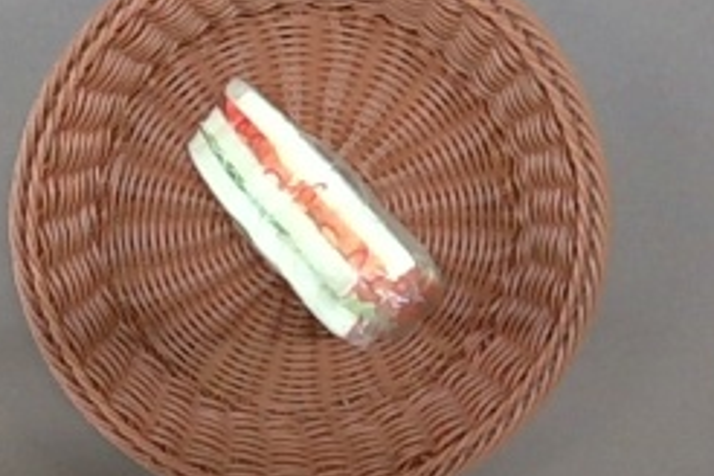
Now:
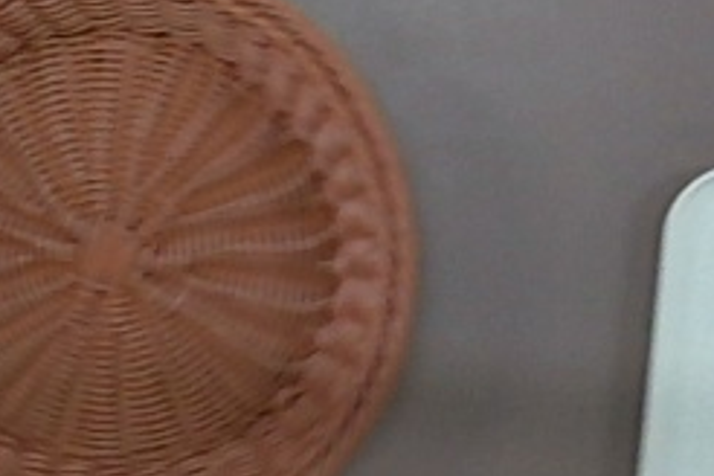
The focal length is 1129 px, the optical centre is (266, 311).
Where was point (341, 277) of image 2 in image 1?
[525, 224]
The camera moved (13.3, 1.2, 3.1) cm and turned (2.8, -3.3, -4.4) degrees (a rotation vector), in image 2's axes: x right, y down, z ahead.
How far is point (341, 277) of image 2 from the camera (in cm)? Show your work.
Match in image 1: (525, 224)
Lens distortion: small
Without the rotation = (525, 224) rotated by (-2.8, 3.3, 4.4) degrees = (598, 301)
Parallax in x = 598 − 341 = 257 px
Pixels from centre = 598 − 266 = 332 px
Depth = (focal length × move right − pixels from centre × move ahead) ÷ parallax = (1129 × 13.3 − 332 × 3.1) ÷ 257 = (15015.7 − 1029.2) ÷ 257 = 13986.5 ÷ 257 = 54.4 cm
